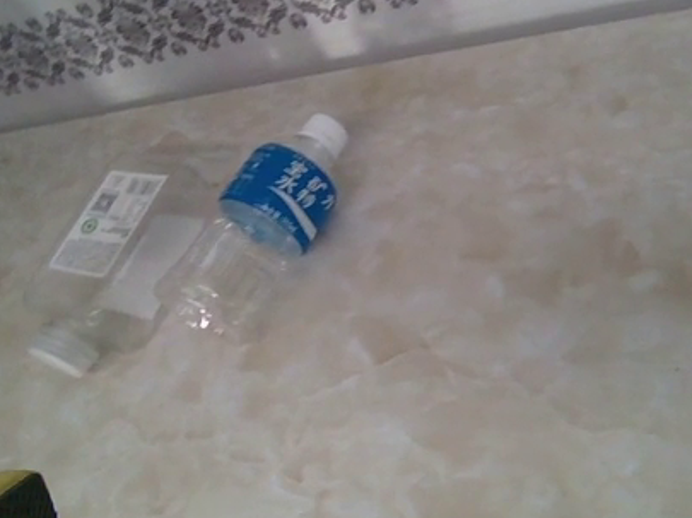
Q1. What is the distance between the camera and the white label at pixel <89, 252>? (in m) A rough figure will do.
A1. 0.45 meters

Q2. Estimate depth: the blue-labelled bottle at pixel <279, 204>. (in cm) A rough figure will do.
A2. 41 centimeters

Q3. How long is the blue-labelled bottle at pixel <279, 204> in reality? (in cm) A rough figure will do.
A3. 16 centimeters

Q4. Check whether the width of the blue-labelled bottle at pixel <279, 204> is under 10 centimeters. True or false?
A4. true

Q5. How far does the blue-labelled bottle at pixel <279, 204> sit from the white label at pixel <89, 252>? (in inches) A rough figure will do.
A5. 6 inches

